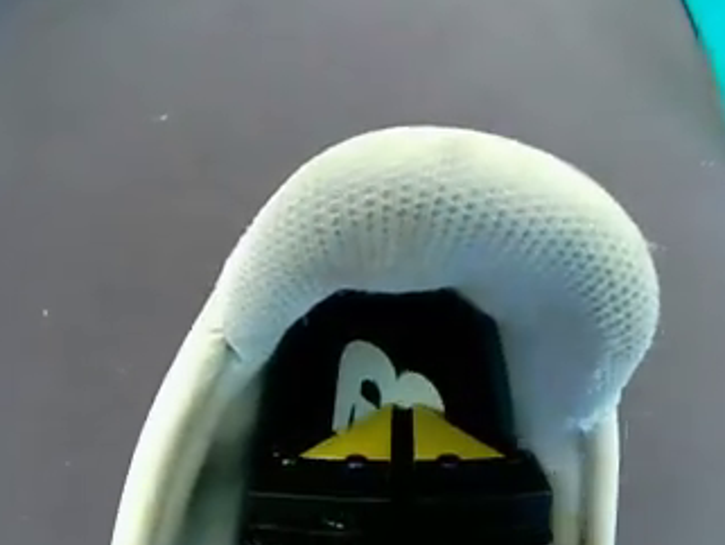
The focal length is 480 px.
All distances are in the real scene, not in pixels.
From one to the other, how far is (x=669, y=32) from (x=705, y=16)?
4.4cm

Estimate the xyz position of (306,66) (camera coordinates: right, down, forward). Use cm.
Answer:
(-2.5, -8.4, 18.3)

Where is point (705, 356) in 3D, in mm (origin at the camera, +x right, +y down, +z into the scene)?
(151, 41, 170)

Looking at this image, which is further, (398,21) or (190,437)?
(398,21)

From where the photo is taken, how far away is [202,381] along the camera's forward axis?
64 millimetres

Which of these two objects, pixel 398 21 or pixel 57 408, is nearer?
pixel 57 408

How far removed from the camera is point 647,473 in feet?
0.49

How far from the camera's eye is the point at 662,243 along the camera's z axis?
184mm

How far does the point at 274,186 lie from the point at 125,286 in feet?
0.20

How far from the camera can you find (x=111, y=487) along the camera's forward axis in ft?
0.41

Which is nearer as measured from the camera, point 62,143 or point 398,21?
point 62,143

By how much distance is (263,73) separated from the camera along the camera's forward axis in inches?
7.04

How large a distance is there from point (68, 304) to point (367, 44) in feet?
0.52

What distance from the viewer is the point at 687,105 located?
22.1cm

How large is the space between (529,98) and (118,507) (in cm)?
23.0

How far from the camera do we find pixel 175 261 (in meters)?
0.15

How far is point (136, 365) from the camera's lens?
0.14 meters

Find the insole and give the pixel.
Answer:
(378, 360)
